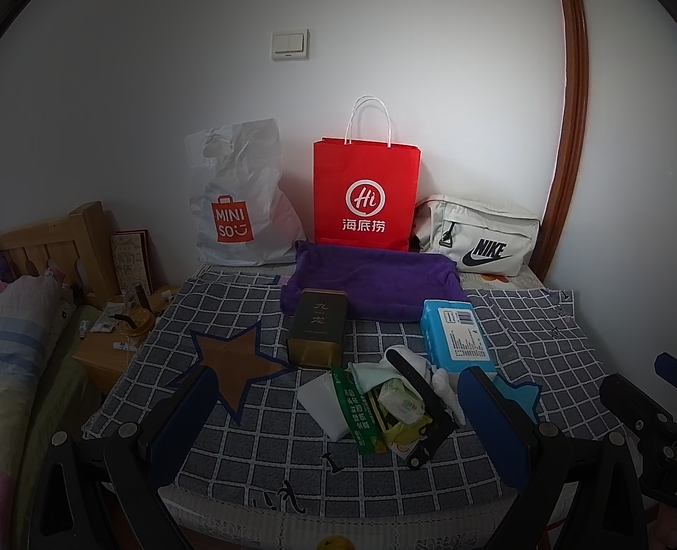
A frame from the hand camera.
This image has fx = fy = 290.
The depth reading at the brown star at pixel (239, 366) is 40.1 cm.
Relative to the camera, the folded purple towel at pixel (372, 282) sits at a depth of 60.7 cm.
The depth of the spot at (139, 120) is 58.8 cm.
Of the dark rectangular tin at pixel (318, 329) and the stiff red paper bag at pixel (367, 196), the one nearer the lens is the dark rectangular tin.
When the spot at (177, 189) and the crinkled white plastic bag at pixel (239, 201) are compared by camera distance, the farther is the spot at (177, 189).
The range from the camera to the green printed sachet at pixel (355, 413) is 31.2 cm.
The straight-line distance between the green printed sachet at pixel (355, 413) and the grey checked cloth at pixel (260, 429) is 12.5 cm.
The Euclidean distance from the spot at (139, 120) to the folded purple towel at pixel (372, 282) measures 79.7 cm.
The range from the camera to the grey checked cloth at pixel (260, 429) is 31.7 cm.
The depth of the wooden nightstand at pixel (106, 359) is 55.5 cm.
